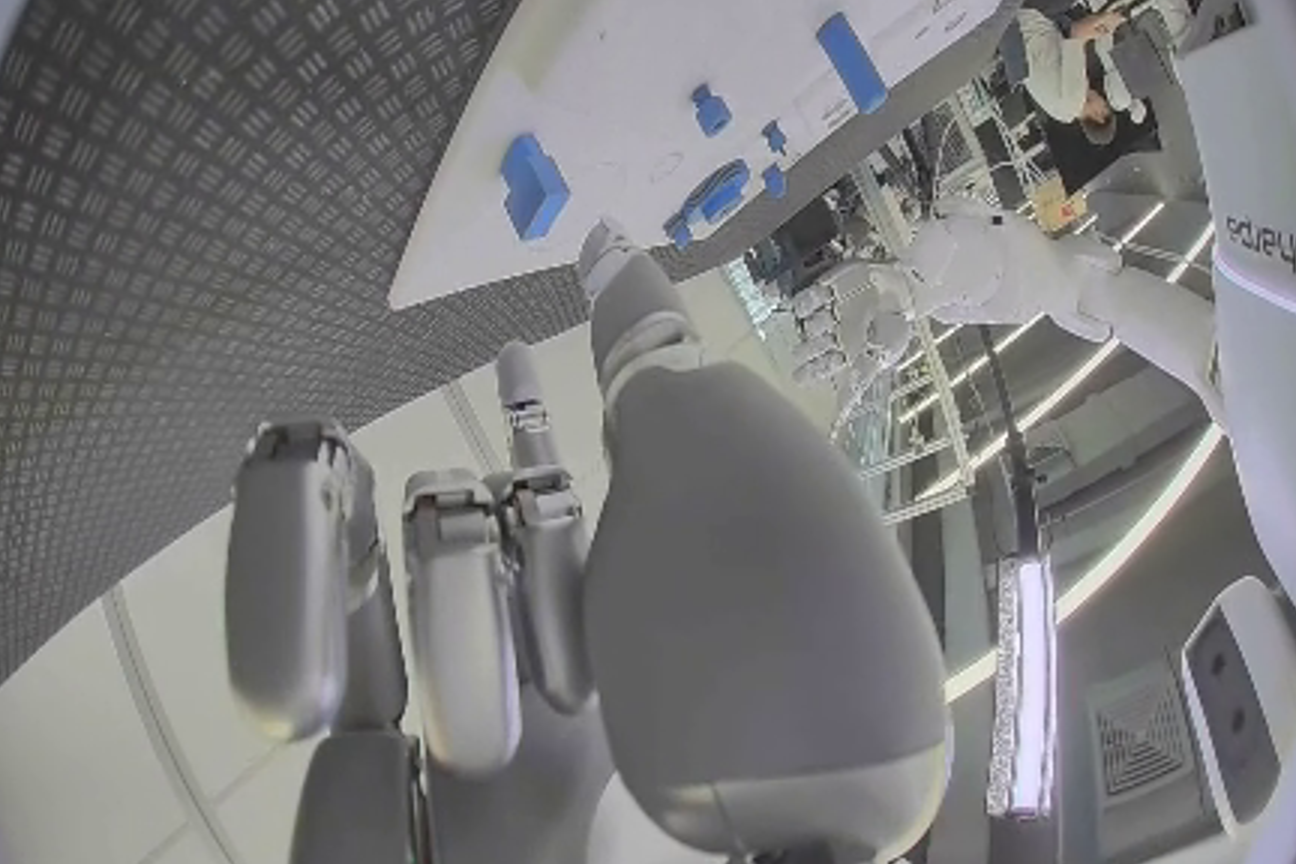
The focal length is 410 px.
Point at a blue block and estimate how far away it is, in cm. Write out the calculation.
Position in the image: (538, 193)
Edge pixels: (514, 145), (549, 228)
Apparent size = √((549 − 514)² + (228 − 145)²) = 90 px
Real size ≈ 2.8 cm
Distance from the camera = focal length × real size ÷ apparent size = 410 × 2.8 ÷ 90 = 12.8 cm
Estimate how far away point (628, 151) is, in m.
0.18
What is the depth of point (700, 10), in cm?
10.2
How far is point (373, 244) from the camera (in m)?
0.13
